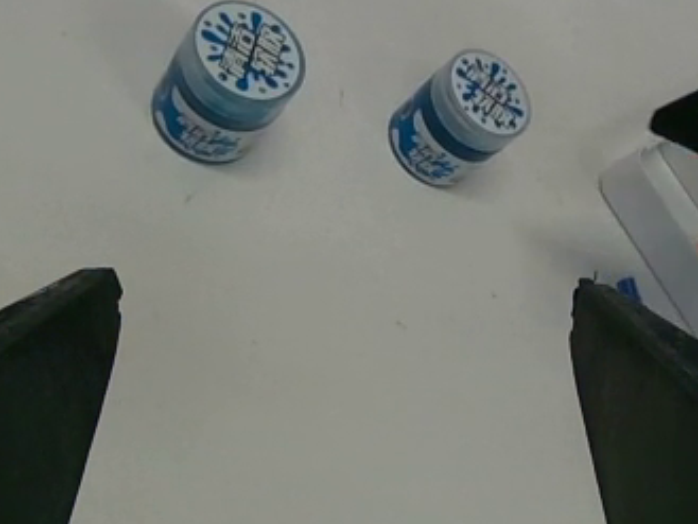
<question>How wide does the blue-capped bottle seen at [238, 66] measure? Measure in cm. Format: JSON</question>
<answer>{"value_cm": 6.0}</answer>
<question>The blue-capped bottle seen at [238, 66] — how long is it? Measure in cm. Format: JSON</question>
<answer>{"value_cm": 9.0}</answer>
